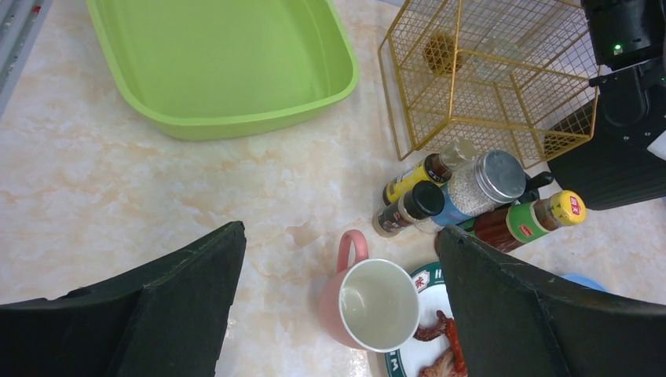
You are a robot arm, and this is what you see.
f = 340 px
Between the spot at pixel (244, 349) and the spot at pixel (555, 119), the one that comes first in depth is the spot at pixel (244, 349).
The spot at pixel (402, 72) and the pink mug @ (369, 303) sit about 38 cm from each other.
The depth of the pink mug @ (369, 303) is 38 cm.
